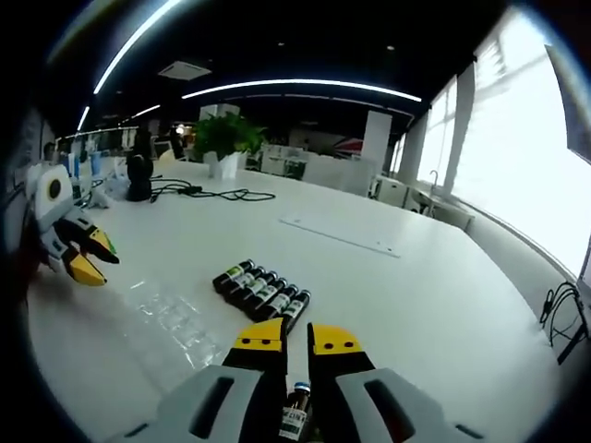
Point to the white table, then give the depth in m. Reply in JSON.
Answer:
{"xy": [443, 305], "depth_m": 0.247}

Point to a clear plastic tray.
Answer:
(170, 317)

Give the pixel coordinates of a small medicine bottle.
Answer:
[295,418]

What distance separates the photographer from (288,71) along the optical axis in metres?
3.212

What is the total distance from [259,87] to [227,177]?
16.415 feet

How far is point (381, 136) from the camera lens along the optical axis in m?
4.539

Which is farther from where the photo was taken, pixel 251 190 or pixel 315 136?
pixel 315 136

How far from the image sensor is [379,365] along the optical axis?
0.500 ft

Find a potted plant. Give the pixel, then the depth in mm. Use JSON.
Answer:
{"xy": [224, 137], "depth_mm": 711}

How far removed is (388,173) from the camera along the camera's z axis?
523.8 cm

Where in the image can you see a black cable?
(208,192)

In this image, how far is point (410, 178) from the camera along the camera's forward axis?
407.9 centimetres

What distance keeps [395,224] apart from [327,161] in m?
0.881

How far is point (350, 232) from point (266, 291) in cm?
31.3

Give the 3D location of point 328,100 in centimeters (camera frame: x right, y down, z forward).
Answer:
(67.6, -354.1, 455.2)

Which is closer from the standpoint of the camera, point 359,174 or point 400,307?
point 400,307

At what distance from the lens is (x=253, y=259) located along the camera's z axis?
0.989ft

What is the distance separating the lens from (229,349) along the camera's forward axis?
151mm

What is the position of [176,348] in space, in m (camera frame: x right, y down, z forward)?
(-0.122, 0.116, 0.132)

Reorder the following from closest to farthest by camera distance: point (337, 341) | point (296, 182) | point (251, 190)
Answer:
point (337, 341)
point (251, 190)
point (296, 182)

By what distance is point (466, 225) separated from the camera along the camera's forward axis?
3.979 ft

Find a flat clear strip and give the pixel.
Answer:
(340, 234)

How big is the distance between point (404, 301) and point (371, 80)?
4.253 m
